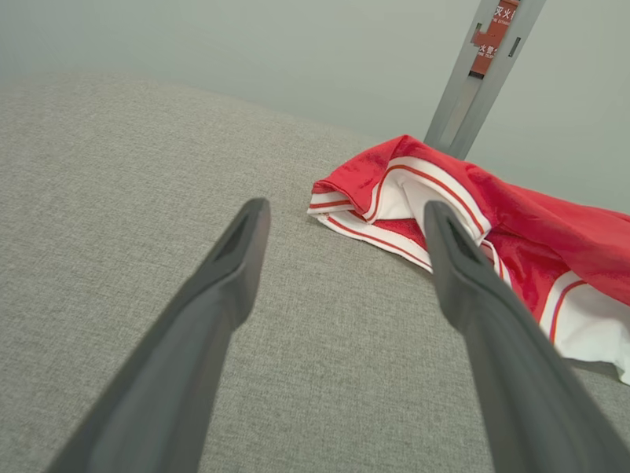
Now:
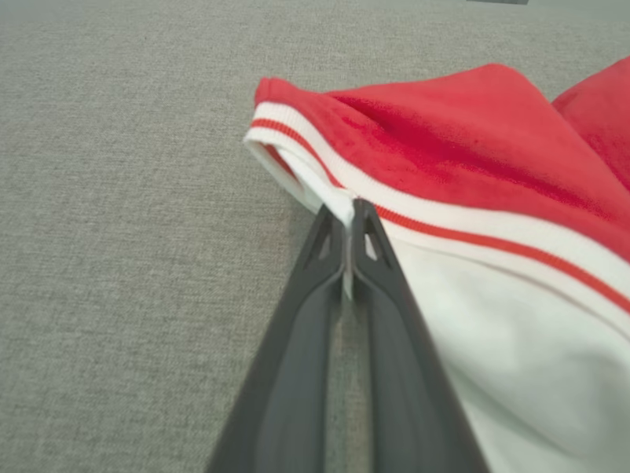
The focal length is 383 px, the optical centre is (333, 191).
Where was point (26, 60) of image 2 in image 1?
[123, 116]
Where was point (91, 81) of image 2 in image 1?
[169, 140]
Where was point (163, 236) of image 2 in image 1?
[211, 230]
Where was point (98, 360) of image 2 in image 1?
[169, 279]
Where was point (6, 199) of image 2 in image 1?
[115, 192]
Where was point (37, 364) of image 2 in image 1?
[133, 275]
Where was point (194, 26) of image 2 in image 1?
[236, 123]
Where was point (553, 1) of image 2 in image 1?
[482, 163]
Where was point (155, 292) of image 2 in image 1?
[204, 255]
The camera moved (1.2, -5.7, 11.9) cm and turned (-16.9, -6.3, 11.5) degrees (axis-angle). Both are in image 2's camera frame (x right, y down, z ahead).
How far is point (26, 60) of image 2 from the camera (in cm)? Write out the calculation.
Match in image 1: (123, 116)
Lens distortion: too large to triangulate
Depth by eye: about 23.5 cm
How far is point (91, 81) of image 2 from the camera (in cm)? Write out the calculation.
Match in image 1: (169, 140)
Lens distortion: small
With the camera's turn undone = (169, 140) rotated by (16.9, 6.3, -11.5) degrees = (188, 54)
Disparity in x = 188 - 91 = 97 px
Pixels from centre = 188 - 333 = -145 px
Depth = (focal length * move right - pixels from centre * move ahead) / disparity = (383 * 1.2 - (-145) * 11.9) / 97 = (459.6 - (-1725.5)) / 97 = 2185.1 / 97 = 22.5 cm
